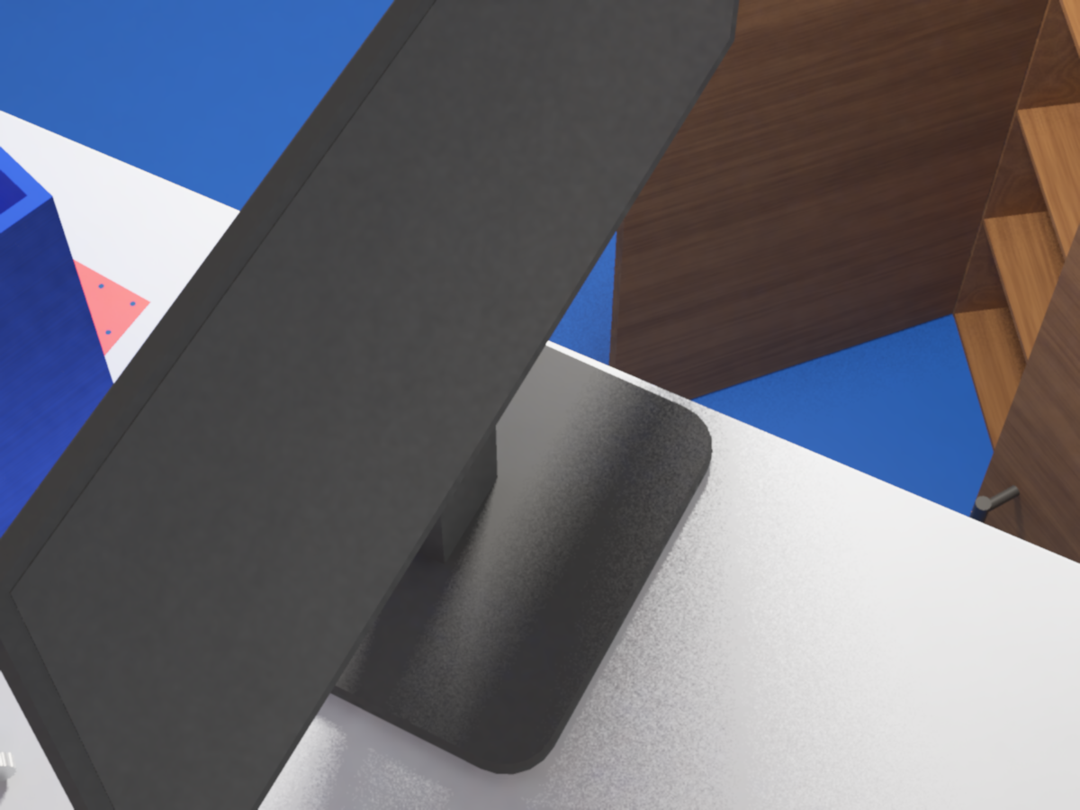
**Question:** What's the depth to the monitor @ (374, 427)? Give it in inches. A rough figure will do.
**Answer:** About 33 inches

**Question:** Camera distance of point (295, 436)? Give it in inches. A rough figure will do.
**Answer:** About 30 inches

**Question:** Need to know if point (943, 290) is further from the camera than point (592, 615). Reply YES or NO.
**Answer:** YES

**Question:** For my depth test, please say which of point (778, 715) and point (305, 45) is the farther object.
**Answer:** Point (305, 45)

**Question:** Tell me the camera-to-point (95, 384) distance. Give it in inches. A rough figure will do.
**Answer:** About 41 inches

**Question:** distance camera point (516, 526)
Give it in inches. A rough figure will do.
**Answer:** About 42 inches

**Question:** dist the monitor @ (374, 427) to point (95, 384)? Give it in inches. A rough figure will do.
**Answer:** About 10 inches

